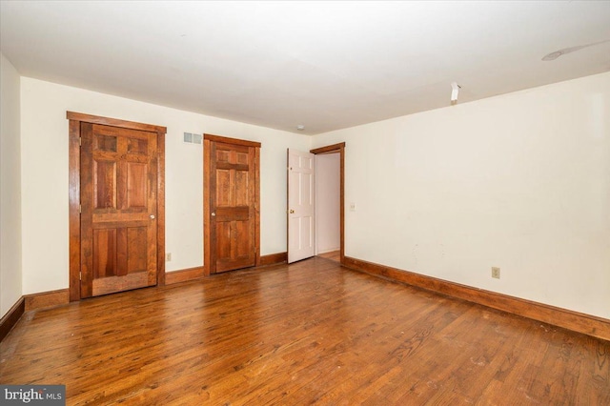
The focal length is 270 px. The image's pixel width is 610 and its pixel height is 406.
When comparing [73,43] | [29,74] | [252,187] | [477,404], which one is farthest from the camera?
[252,187]

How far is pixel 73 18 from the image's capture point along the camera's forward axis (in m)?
1.83

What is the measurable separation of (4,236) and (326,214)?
4780 mm

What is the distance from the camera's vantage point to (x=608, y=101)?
248 cm

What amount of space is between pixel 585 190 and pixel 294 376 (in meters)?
3.21

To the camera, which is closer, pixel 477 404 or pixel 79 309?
pixel 477 404

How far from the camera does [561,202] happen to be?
273 cm

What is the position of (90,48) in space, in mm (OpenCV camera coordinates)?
(-1787, -1288, 2213)

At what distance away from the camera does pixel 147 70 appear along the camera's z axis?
2.59 m

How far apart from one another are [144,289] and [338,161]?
445 cm

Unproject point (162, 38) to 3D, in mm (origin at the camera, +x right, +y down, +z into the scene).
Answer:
(-1095, -1263, 2045)

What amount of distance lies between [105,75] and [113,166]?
111cm

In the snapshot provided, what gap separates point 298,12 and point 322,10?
16 centimetres

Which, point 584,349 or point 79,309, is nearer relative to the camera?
point 584,349

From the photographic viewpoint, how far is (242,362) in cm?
205

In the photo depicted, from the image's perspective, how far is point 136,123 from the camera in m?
3.50

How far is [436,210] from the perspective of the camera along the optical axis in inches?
146

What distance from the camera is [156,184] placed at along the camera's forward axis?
12.1ft

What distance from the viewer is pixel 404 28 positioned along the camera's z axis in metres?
1.88

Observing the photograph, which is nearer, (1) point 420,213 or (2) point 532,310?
(2) point 532,310

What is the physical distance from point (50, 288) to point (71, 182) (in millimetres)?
1224

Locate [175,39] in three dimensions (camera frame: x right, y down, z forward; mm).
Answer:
(-996, -1260, 2053)

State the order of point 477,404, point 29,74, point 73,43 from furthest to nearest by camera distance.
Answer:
point 29,74, point 73,43, point 477,404
